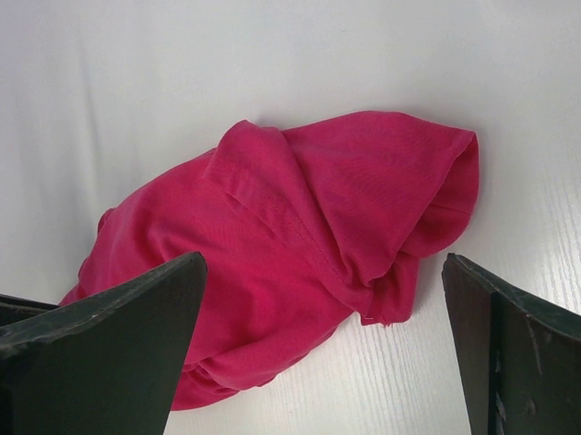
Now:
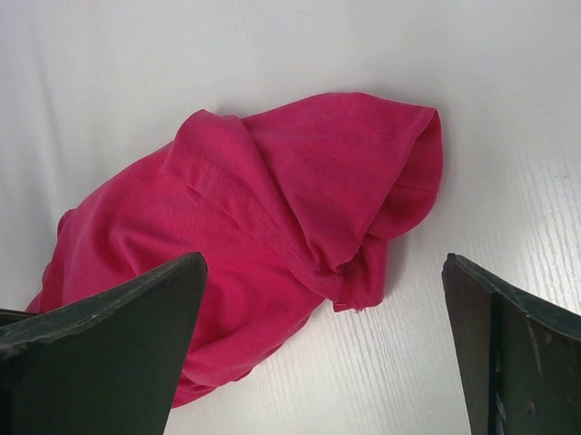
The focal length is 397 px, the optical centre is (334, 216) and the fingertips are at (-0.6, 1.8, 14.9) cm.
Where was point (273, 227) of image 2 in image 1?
[308, 238]
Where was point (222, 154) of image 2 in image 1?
[262, 164]
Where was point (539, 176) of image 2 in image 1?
[575, 204]
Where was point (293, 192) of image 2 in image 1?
[330, 205]
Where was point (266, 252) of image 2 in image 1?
[299, 262]
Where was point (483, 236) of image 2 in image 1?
[515, 260]
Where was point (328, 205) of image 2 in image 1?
[364, 220]
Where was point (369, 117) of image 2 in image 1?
[408, 137]
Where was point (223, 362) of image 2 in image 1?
[249, 367]
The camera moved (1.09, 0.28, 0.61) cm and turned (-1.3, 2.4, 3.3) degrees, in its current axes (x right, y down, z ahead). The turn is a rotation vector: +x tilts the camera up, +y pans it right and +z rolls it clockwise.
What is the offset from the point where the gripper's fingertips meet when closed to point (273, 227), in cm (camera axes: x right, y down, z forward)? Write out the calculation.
Same point in image 1: (308, 238)
Lens distortion: small
With the camera's turn undone = (308, 238) rotated by (1.3, -2.4, -3.3) degrees = (292, 231)
Shift in x = 292 − 273 = 19 px
Pixels from centre = 292 − 334 = -42 px
Depth = (focal length × move right − pixels from centre × move ahead) / shift = (397 × 1.09 − (-42) × 0.61) / 19 = (432.73 − (-25.62)) / 19 = 458.35 / 19 = 24.1 cm
Right of the camera = (x − centre x) × depth / focal length = (273 − 334) × 24.1 / 397 = -3.7 cm
Down from the camera = (y − centre y) × depth / focal length = (227 − 216) × 24.1 / 397 = 0.7 cm
From the fingertips = (right, down, depth) − fingertips = (-3.7, 0.7, 24.1) − (-0.6, 1.8, 14.9) = (-3.1, -1.1, 9.2) cm
Would the fingertips close on that exact spot? no
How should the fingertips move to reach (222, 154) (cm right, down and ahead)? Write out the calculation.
Same point in image 1: (262, 164)
Lens distortion: small
With the camera's turn undone = (262, 164) rotated by (1.3, -2.4, -3.3) degrees = (241, 159)
Shift in x = 241 − 222 = 19 px
Pixels from centre = 241 − 334 = -93 px
Depth = (focal length × move right − pixels from centre × move ahead) / shift = (397 × 1.09 − (-93) × 0.61) / 19 = (432.73 − (-56.73)) / 19 = 489.46 / 19 = 25.8 cm
Right of the camera = (x − centre x) × depth / focal length = (222 − 334) × 25.8 / 397 = -7.3 cm
Down from the camera = (y − centre y) × depth / focal length = (154 − 216) × 25.8 / 397 = -4.0 cm
From the fingertips = (right, down, depth) − fingertips = (-7.3, -4.0, 25.8) − (-0.6, 1.8, 14.9) = (-6.7, -5.8, 10.9) cm
Would the fingertips close on that exact spot? no
